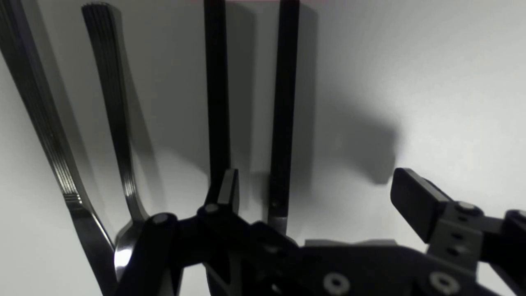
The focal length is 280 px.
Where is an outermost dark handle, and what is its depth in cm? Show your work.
Pixel: (284, 115)
Opposite edges: (273, 116), (293, 117)
Size in the image = √((293 − 273)² + (117 − 116)²) = 20 px
Physical size ≈ 1.1 cm
Distance = focal length × physical size ÷ size in the image = 280 × 1.1 ÷ 20 = 15.4 cm
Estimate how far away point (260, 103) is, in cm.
14.9
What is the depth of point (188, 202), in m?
0.173
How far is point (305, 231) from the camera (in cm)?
18.0
